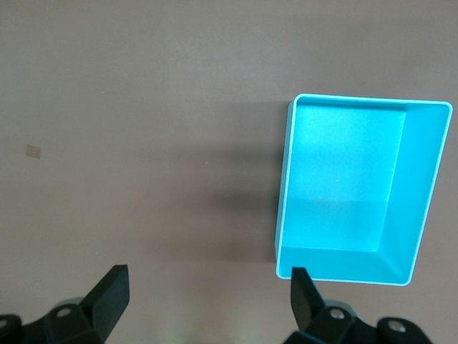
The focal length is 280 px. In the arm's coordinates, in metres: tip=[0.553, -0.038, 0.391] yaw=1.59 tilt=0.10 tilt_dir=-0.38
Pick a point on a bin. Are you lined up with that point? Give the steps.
Bin: pixel (344, 165)
Going straight down, the gripper lands at: (231, 161)
Offset right in the picture ~ 0.221 m
Offset up in the picture ~ -0.008 m
Picture right, in the arm's axes = (cos(yaw), sin(yaw)) = (cos(1.59), sin(1.59)) = (-0.019, 1.000)
Picture up, in the arm's axes = (-sin(yaw), cos(yaw)) = (-1.000, -0.019)
Move = offset right * picture right + offset up * picture up = 0.221 * (-0.019, 1.000) + (-0.008) * (-1.000, -0.019) = (0.004, 0.221) m
New position = tip + move = (0.553, -0.038) + (0.004, 0.221) = (0.557, 0.183) m
Distance to move = sqrt(0.004**2 + 0.221**2) = 0.221 m
Lined up (within 0.02 m)? 0.221 >= 0.02, so no
